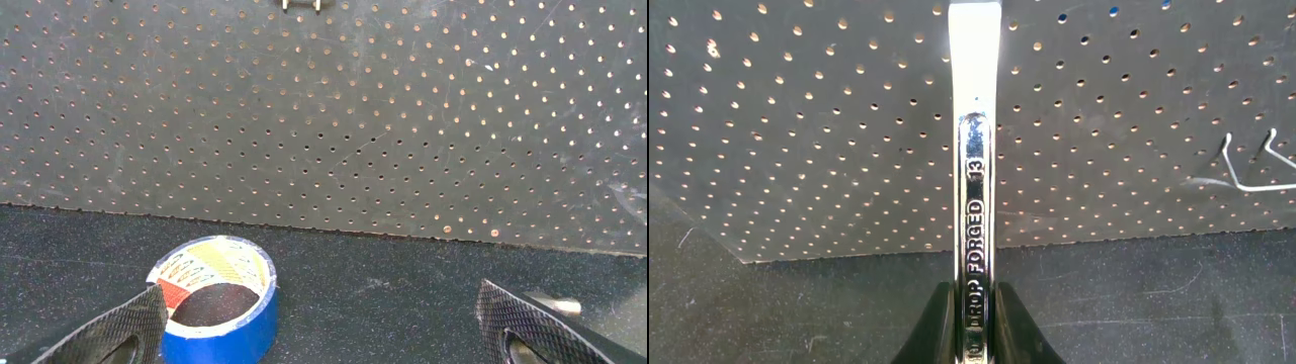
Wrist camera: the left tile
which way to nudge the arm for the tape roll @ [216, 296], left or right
left
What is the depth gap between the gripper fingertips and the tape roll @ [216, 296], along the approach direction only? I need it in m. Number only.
0.125
